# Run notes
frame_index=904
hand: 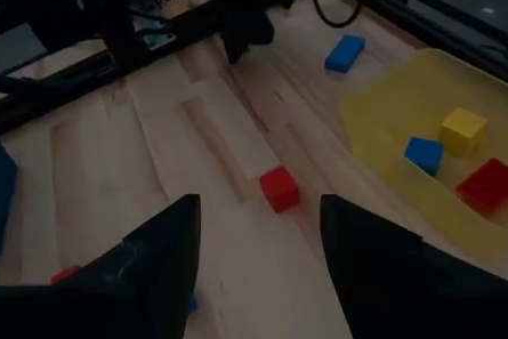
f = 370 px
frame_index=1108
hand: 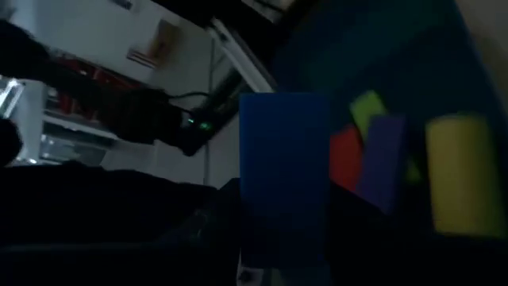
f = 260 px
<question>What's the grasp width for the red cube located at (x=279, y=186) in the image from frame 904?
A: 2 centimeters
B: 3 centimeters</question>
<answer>B: 3 centimeters</answer>
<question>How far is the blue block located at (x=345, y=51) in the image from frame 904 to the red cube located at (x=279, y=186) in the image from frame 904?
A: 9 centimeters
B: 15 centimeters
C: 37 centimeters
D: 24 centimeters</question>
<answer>D: 24 centimeters</answer>
